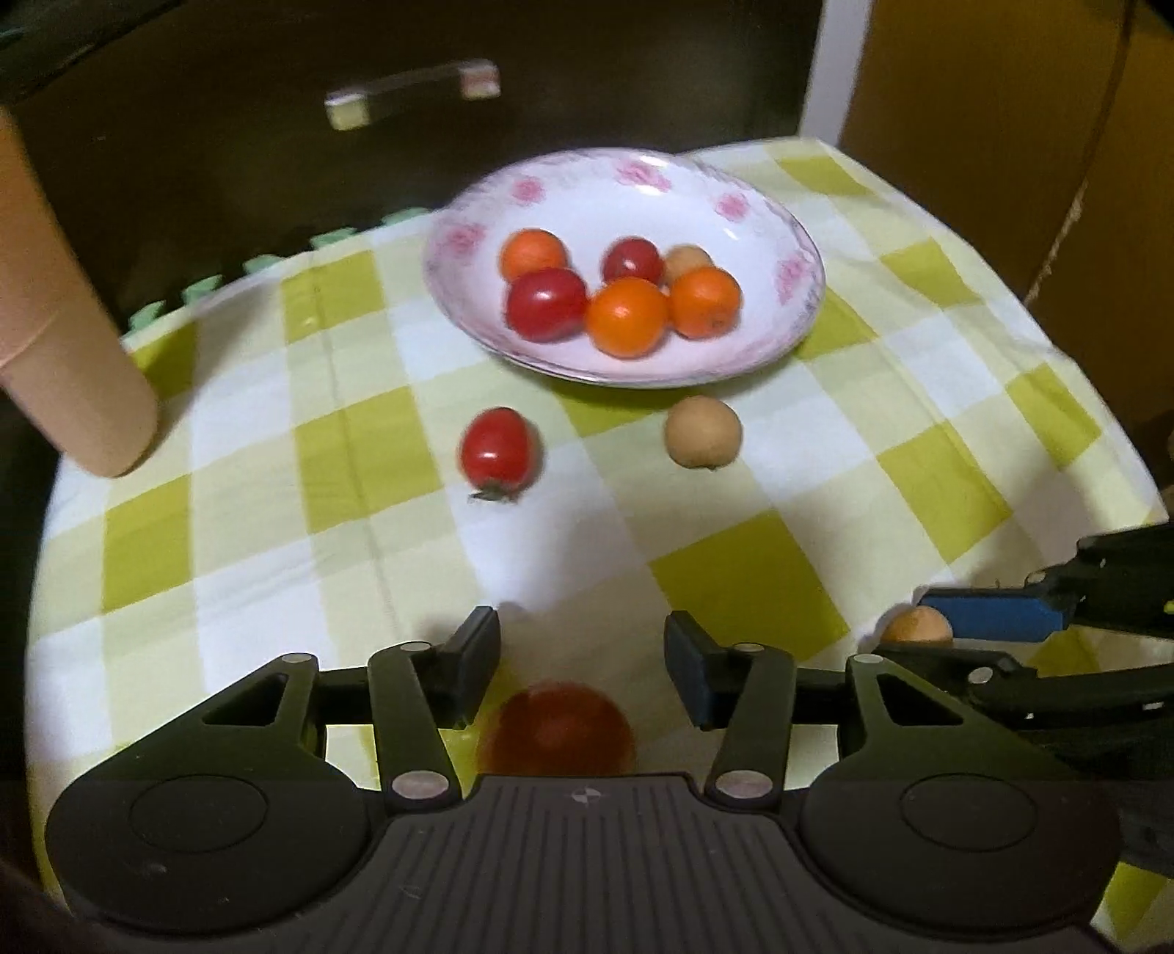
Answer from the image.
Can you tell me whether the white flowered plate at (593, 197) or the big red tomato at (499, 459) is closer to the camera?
The big red tomato.
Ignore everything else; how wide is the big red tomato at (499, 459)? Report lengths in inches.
Roughly 1.1in.
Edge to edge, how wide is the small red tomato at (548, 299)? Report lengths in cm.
Roughly 3.2cm.
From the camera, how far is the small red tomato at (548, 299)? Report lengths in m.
Roughly 0.205m.
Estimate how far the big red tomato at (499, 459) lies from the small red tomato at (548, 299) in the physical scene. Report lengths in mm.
Roughly 70mm.
